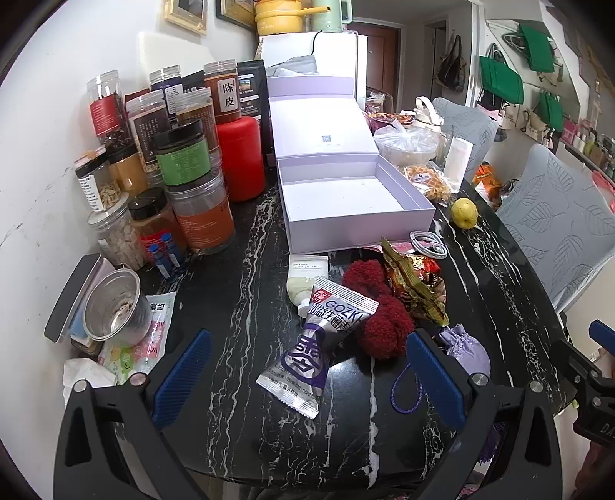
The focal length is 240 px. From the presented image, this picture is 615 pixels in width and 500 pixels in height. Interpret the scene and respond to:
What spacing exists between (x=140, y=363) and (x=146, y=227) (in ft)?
0.573

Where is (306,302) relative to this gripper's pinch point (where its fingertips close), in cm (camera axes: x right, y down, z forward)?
(0.1, 0.9, 11.3)

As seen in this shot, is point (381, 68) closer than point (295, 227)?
No

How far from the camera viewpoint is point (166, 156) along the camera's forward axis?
0.231 m

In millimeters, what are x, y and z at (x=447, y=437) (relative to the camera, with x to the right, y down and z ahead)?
(138, 173, 149)

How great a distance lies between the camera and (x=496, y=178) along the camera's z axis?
1580mm

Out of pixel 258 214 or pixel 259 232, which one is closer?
pixel 259 232

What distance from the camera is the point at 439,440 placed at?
14.9 cm

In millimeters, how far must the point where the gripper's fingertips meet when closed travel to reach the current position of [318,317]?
70

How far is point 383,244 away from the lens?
0.771 ft

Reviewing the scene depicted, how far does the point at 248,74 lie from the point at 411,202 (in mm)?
426

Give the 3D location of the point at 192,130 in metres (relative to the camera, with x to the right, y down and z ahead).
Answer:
(-0.137, -0.156, 0.229)

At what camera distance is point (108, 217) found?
9.51 inches

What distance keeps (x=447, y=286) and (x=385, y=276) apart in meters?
0.120

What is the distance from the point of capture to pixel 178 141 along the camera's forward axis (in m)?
0.225

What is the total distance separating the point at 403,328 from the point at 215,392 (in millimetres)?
191

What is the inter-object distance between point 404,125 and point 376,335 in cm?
53.6

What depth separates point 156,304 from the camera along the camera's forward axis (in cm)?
26.8

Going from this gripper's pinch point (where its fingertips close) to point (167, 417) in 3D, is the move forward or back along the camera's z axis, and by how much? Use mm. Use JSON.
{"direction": "back", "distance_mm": 73}

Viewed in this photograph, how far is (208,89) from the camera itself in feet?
0.839

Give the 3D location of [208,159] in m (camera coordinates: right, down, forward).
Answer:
(-0.131, -0.134, 0.277)

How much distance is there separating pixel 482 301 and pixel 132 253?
0.523m

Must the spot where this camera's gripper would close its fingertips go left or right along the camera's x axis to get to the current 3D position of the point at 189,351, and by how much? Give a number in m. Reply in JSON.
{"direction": "left", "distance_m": 0.048}

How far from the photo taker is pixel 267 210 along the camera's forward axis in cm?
41.1

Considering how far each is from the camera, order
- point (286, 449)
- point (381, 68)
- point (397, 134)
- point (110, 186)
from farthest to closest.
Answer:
point (381, 68)
point (397, 134)
point (110, 186)
point (286, 449)

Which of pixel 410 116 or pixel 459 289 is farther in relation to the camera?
pixel 410 116

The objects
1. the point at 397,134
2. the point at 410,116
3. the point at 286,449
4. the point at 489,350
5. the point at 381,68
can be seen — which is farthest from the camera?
the point at 381,68
